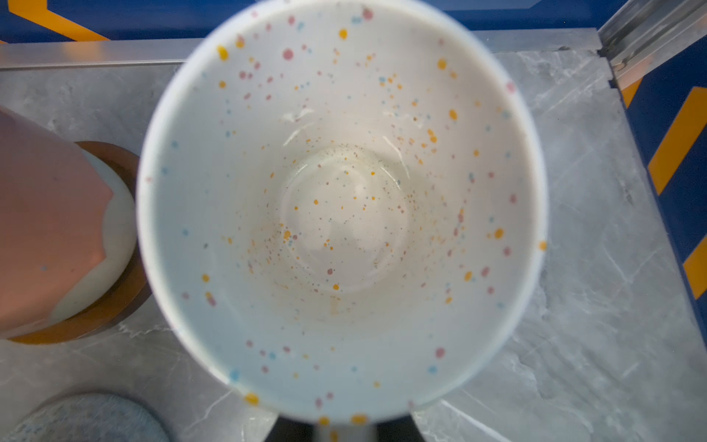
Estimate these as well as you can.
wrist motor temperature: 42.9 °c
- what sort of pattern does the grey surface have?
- marble-like veining
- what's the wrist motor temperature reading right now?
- the wrist motor is at 42.9 °c.
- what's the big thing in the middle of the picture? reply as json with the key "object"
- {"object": "white cup with colourful speckles"}
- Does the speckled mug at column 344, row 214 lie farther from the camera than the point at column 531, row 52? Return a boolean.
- False
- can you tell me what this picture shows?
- a close view down into an empty white cup with colourful speckles, with a peach and white item on a brown round base to its left, all on a grey surface.
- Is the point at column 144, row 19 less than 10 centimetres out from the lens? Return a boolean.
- False
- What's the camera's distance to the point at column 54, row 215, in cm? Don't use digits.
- Nine centimetres
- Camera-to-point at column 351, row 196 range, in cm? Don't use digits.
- Fourteen centimetres
